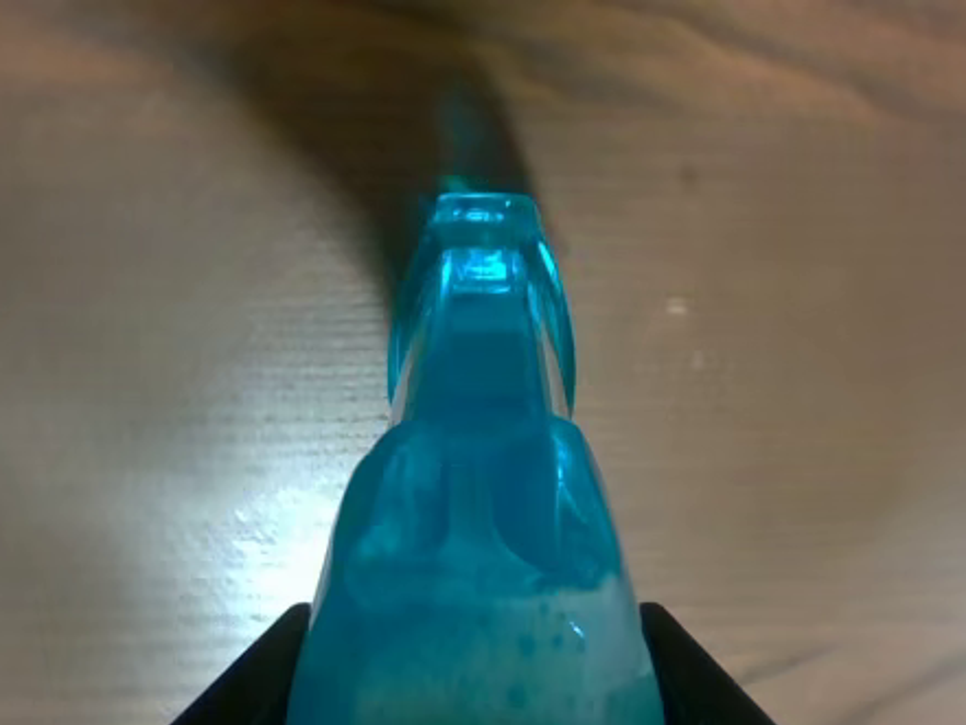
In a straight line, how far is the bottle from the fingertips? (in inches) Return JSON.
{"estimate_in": 1.3}
